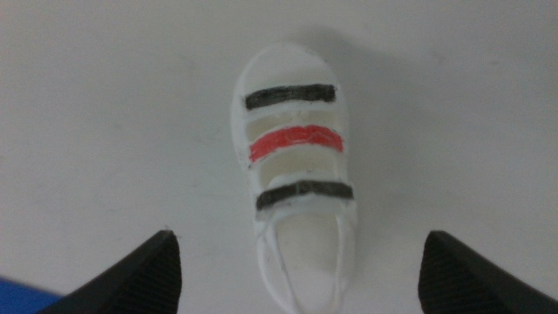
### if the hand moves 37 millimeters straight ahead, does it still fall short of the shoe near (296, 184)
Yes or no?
Yes.

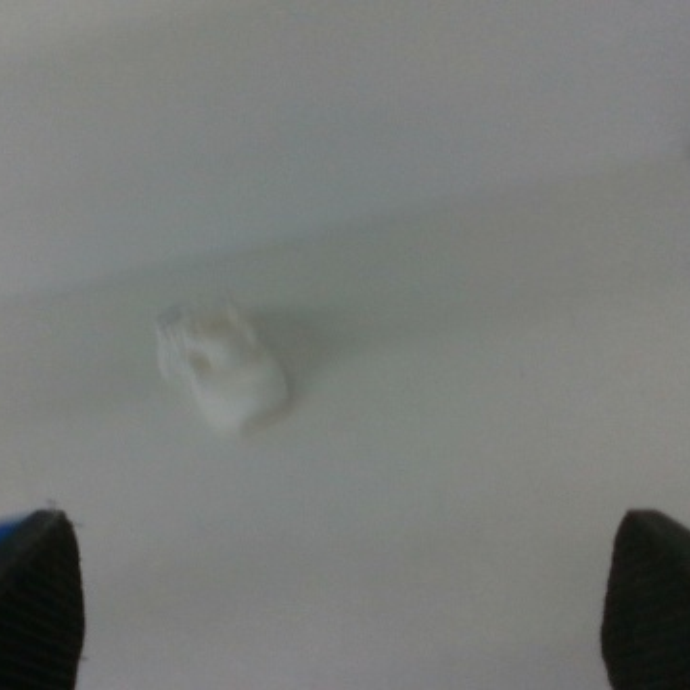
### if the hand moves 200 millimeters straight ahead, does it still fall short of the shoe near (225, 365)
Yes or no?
Yes.

